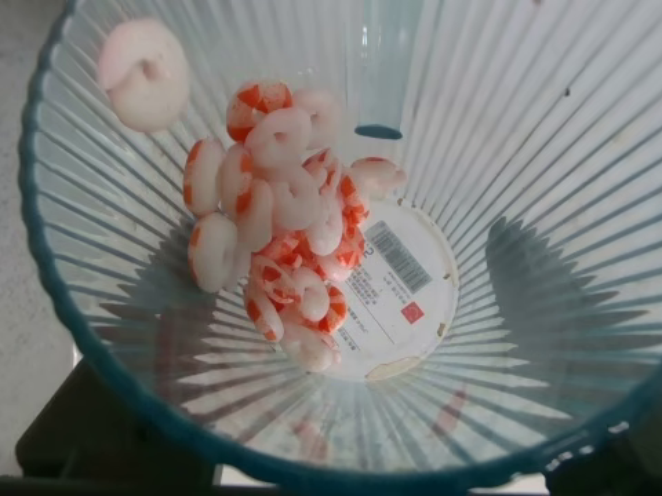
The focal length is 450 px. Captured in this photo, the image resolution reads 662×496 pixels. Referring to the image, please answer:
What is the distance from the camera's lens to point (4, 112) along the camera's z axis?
232 mm

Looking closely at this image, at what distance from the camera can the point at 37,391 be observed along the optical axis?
0.486m

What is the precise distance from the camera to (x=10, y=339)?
1.196ft

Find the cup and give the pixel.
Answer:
[570, 276]

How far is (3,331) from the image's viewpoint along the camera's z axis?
34.8 cm

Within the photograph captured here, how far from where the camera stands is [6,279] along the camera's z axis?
0.314m
